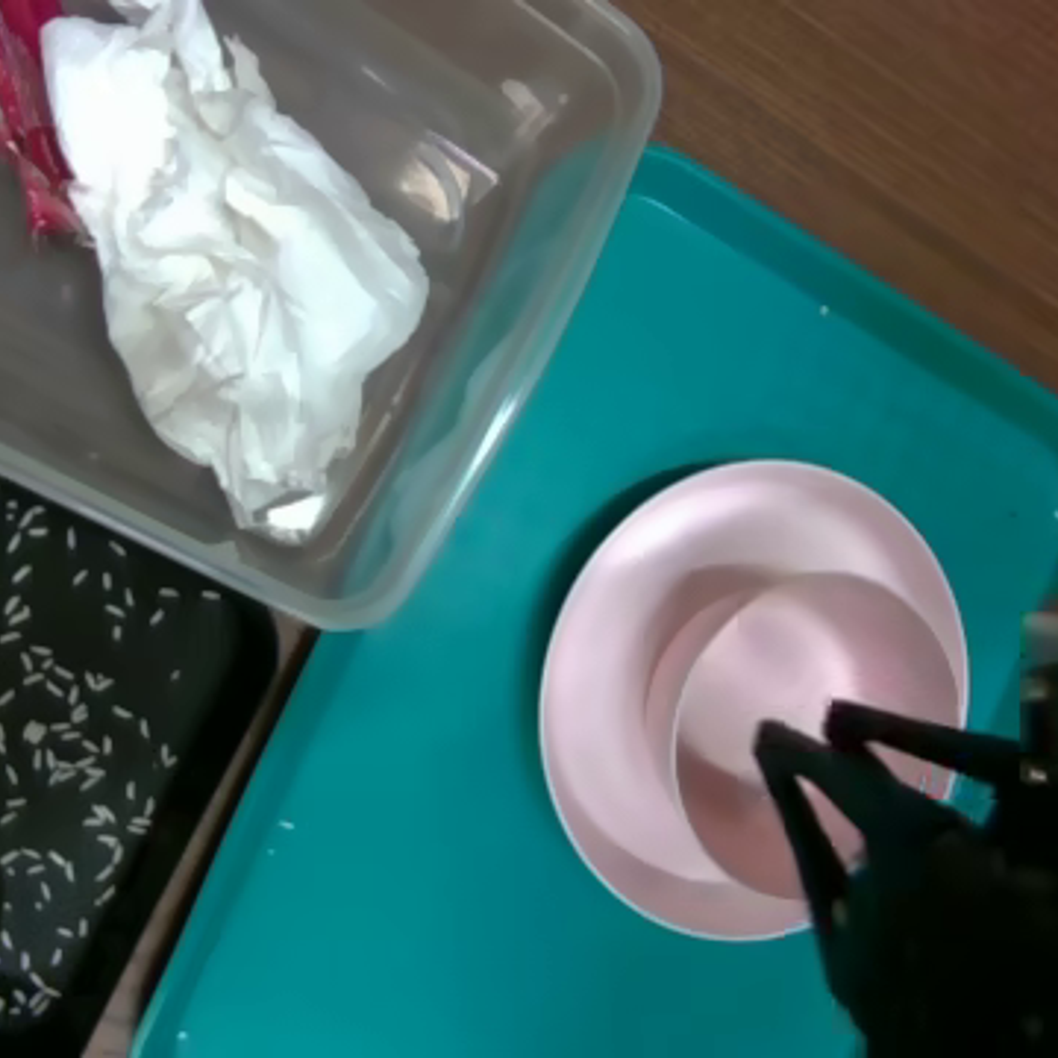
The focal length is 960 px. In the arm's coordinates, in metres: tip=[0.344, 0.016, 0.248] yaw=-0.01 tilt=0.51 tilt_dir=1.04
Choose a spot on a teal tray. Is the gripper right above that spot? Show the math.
Teal tray: at (407, 927)
Where the gripper would land: (265, 611)
Error right in the image ≈ 0.053 m
Error up in the image ≈ -0.121 m
Image right, in the arm's axes = (cos(yaw), sin(yaw)) = (cos(-0.01), sin(-0.01)) = (1.000, -0.010)
Image up, in the arm's axes = (-sin(yaw), cos(yaw)) = (0.010, 1.000)
Move = error right * image right + error up * image up = 0.053 * (1.000, -0.010) + (-0.121) * (0.010, 1.000) = (0.052, -0.122) m
Goal = tip + move = (0.344, 0.016) + (0.052, -0.122) = (0.396, -0.106) m
Length of the move = sqrt(0.052^2 + (-0.122)^2) = 0.133 m
Lined up (within 0.02 m)? 0.133 >= 0.02, so no
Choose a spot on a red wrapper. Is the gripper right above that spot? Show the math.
Red wrapper: at (1, 60)
Where the gripper would land: (265, 611)
Error right in the image ≈ -0.079 m
Error up in the image ≈ 0.164 m
Image right, in the arm's axes = (cos(yaw), sin(yaw)) = (cos(-0.01), sin(-0.01)) = (1.000, -0.010)
Image up, in the arm's axes = (-sin(yaw), cos(yaw)) = (0.010, 1.000)
Move = error right * image right + error up * image up = -0.079 * (1.000, -0.010) + 0.164 * (0.010, 1.000) = (-0.077, 0.165) m
Goal = tip + move = (0.344, 0.016) + (-0.077, 0.165) = (0.267, 0.181) m
Length of the move = sqrt((-0.077)^2 + 0.165^2) = 0.182 m
Lined up (within 0.02 m)? 0.182 >= 0.02, so no
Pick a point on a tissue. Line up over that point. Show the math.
Tissue: at (263, 274)
Where the gripper would land: (265, 611)
Error right in the image ≈ -0.004 m
Error up in the image ≈ 0.110 m
Image right, in the arm's axes = (cos(yaw), sin(yaw)) = (cos(-0.01), sin(-0.01)) = (1.000, -0.010)
Image up, in the arm's axes = (-sin(yaw), cos(yaw)) = (0.010, 1.000)
Move = error right * image right + error up * image up = -0.004 * (1.000, -0.010) + 0.110 * (0.010, 1.000) = (-0.003, 0.110) m
Goal = tip + move = (0.344, 0.016) + (-0.003, 0.110) = (0.341, 0.126) m
Length of the move = sqrt((-0.003)^2 + 0.110^2) = 0.110 m
Lined up to begin with (within 0.02 m)? 0.110 >= 0.02, so no
